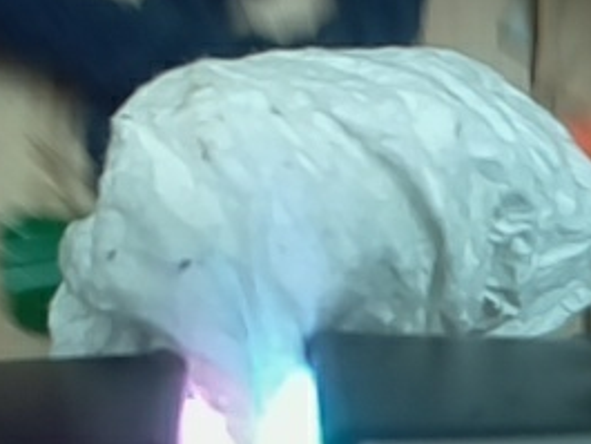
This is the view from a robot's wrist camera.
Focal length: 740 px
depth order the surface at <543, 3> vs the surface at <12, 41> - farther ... The surface at <543, 3>.
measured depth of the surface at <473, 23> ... 16.0 centimetres.
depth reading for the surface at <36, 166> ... 14.6 centimetres.
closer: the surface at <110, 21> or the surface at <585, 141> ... The surface at <110, 21>.
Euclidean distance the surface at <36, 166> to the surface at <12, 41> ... 3.1 centimetres.
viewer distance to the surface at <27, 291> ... 13.3 centimetres.
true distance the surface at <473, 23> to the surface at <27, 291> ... 10.7 centimetres.
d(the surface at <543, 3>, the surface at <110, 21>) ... 9.6 centimetres.
